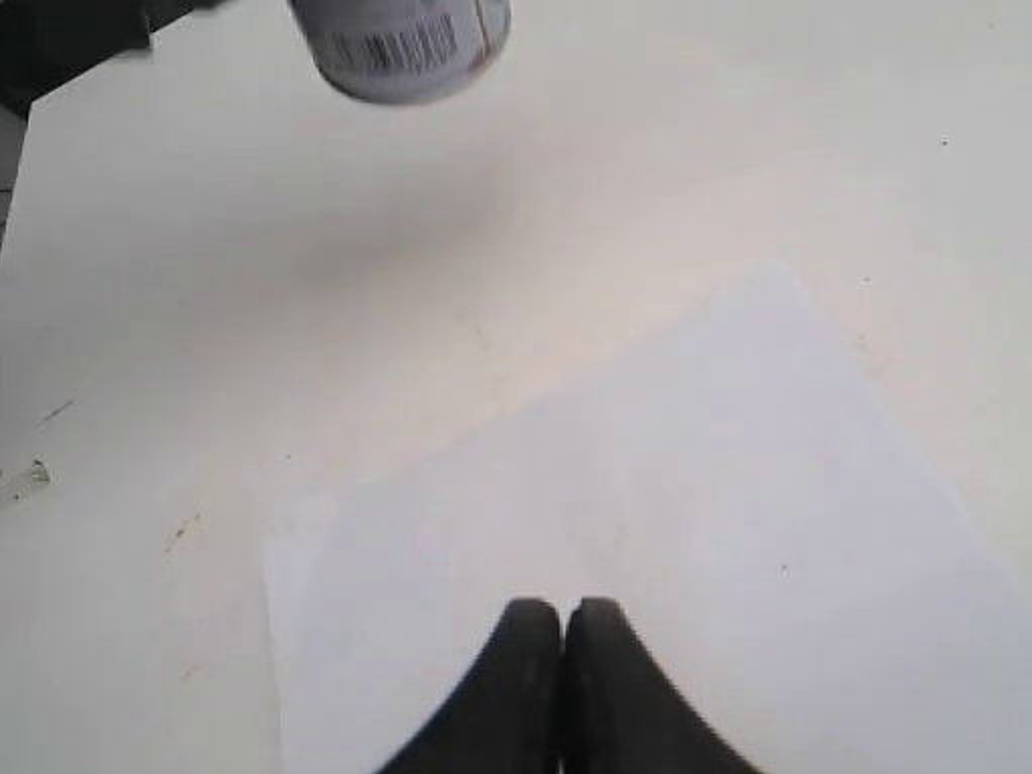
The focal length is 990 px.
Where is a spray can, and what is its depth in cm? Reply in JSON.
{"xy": [390, 51], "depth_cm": 33.2}
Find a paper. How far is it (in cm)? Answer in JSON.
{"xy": [726, 484], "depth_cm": 31.7}
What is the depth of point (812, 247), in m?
0.364
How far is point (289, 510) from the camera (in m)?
0.395
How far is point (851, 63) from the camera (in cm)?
41.7
